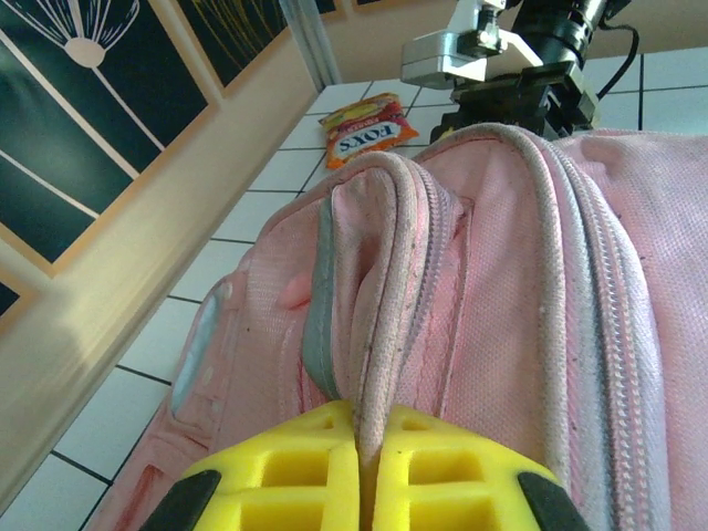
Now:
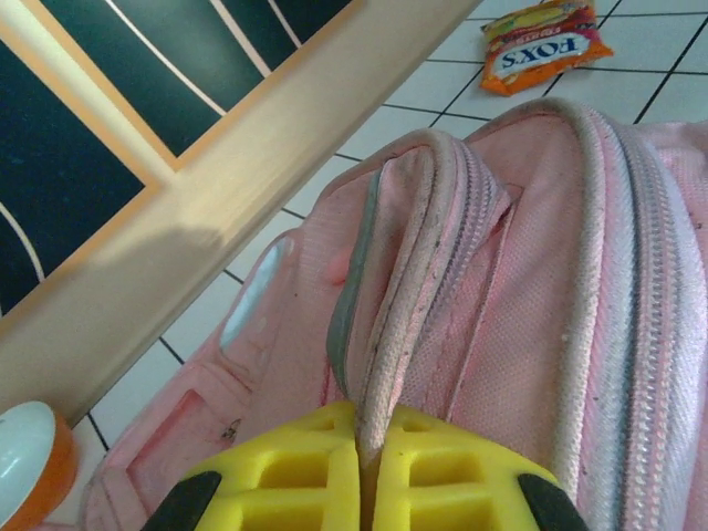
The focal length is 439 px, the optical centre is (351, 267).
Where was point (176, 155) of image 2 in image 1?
[51, 261]
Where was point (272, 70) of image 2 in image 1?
[140, 172]
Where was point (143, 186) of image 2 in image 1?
[17, 296]
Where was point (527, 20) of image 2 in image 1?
[352, 114]
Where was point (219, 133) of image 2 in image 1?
[94, 234]
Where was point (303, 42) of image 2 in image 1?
[166, 145]
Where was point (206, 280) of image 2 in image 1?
[96, 381]
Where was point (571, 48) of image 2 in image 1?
[389, 132]
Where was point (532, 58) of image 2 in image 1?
[362, 142]
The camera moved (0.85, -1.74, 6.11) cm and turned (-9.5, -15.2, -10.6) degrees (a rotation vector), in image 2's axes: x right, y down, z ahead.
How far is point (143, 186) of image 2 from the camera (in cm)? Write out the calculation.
Match in image 1: (17, 296)
Lens distortion: small
Corrected for the turn = (17, 296) rotated by (9.5, 15.2, 10.6) degrees = (176, 180)
Disparity in x = 176 - 143 = 33 px
Pixels from centre = 176 - 351 = -175 px
Depth = (focal length * move right - pixels from centre * move ahead) / disparity = (439 * 0.85 - (-175) * 6.11) / 33 = (373.15 - (-1069.25)) / 33 = 1442.4 / 33 = 43.7 cm
